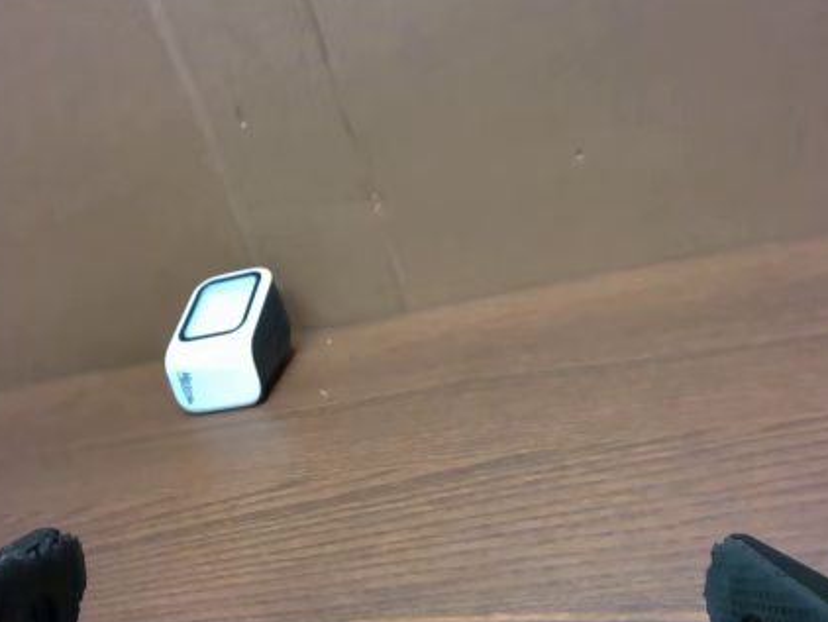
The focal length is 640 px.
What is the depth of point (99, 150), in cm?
64.9
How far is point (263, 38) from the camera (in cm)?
56.6
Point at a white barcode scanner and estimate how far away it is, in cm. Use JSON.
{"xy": [226, 356], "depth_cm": 55.5}
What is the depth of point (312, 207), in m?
0.634
